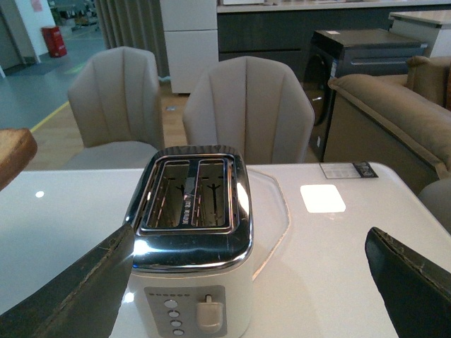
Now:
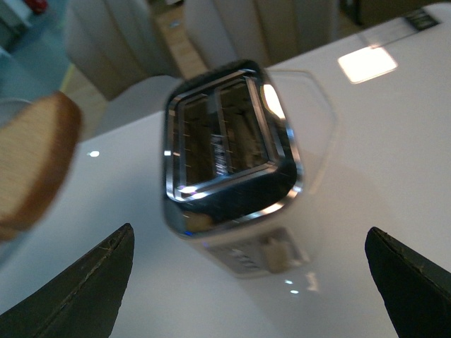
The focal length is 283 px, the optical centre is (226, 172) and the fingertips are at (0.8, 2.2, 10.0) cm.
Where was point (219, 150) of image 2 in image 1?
[188, 205]
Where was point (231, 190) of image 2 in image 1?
[188, 238]
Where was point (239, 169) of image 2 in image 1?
[198, 225]
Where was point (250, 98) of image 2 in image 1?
[223, 176]
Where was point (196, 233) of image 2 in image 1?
[142, 267]
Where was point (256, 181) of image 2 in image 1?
[212, 238]
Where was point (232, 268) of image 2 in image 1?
[157, 326]
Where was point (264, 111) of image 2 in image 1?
[233, 188]
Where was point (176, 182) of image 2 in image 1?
[139, 220]
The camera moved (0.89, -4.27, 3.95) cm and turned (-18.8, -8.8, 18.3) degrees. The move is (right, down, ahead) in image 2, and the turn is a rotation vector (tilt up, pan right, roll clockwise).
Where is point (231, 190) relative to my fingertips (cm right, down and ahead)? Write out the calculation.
Match in image 1: (188, 238)
Lens distortion: small
Without the rotation = (188, 238) rotated by (18.8, 8.8, -18.3) degrees = (239, 147)
Disparity in y = 147 - 190 = -43 px
Pixels from centre = 147 - 172 = -25 px
Depth = (focal length * move down - pixels from centre * move ahead) / disparity = (283 * (-4.27) - (-25) * 3.95) / (-43) = (-1208.41 - (-98.75)) / (-43) = -1109.66 / (-43) = 25.8 cm
Right of the camera = (x - centre x) * depth / focal length = (231 - 226) * 25.8 / 283 = 0.5 cm
Down from the camera = (y - centre y) * depth / focal length = (190 - 172) * 25.8 / 283 = 1.6 cm
From the fingertips = (right, down, depth) - fingertips = (0.5, 1.6, 25.8) - (0.8, 2.2, 10.0) = (-0.3, -0.6, 15.8) cm
If I closed now, would that point be between the fingertips? no
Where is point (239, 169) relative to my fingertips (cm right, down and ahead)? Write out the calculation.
Match in image 1: (198, 225)
Lens distortion: small
Without the rotation = (198, 225) rotated by (18.8, 8.8, -18.3) degrees = (244, 132)
Disparity in y = 132 - 169 = -37 px
Pixels from centre = 132 - 172 = -40 px
Depth = (focal length * move down - pixels from centre * move ahead) / disparity = (283 * (-4.27) - (-40) * 3.95) / (-37) = (-1208.41 - (-158)) / (-37) = -1050.41 / (-37) = 28.4 cm
Right of the camera = (x - centre x) * depth / focal length = (239 - 226) * 28.4 / 283 = 1.3 cm
Down from the camera = (y - centre y) * depth / focal length = (169 - 172) * 28.4 / 283 = -0.3 cm
From the fingertips = (right, down, depth) - fingertips = (1.3, -0.3, 28.4) - (0.8, 2.2, 10.0) = (0.5, -2.5, 18.4) cm
If I closed now, would that point be between the fingertips? no
